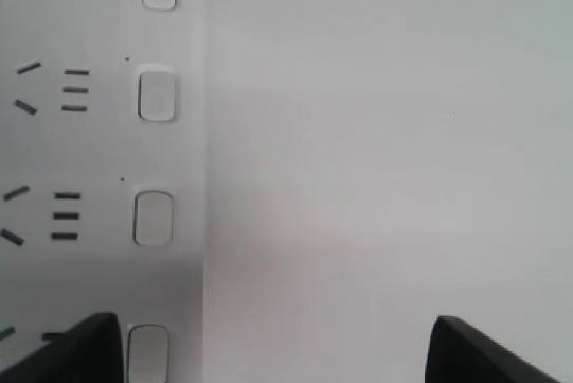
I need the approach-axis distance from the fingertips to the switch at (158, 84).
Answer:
~0.078 metres.
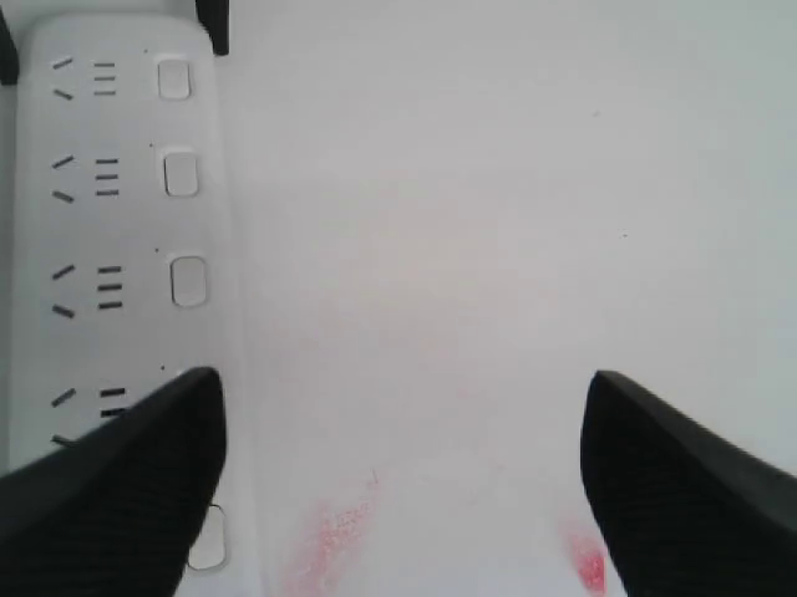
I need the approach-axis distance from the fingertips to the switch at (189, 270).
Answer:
~0.105 metres.
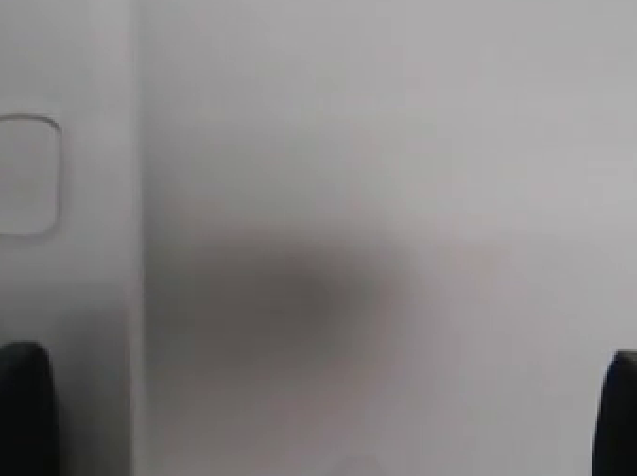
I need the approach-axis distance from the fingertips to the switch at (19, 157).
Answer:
~0.023 metres.
